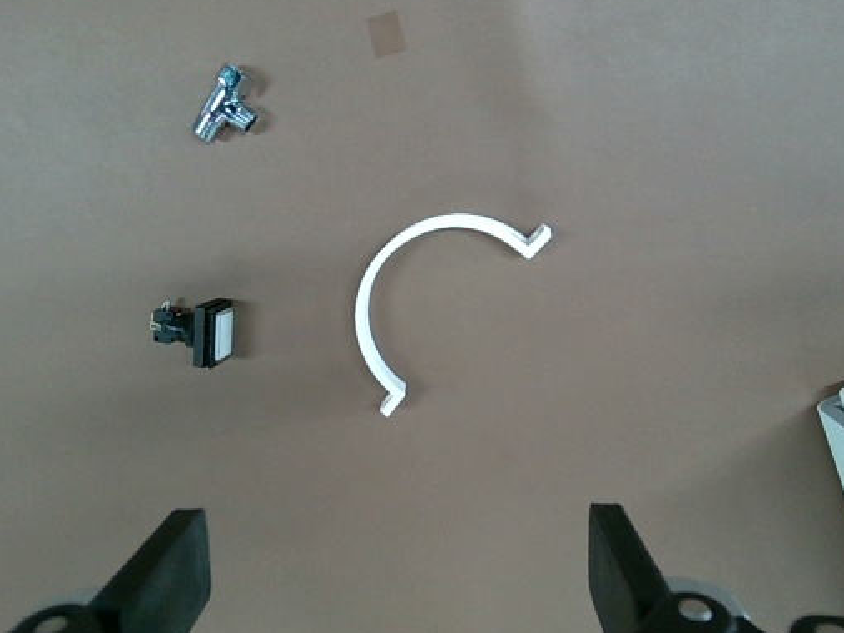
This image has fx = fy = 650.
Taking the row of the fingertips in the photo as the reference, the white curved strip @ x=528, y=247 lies above it.
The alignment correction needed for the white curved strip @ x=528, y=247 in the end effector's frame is 7.6 cm right and 5.4 cm up.
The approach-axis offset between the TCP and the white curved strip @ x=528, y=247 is 34.1 cm.
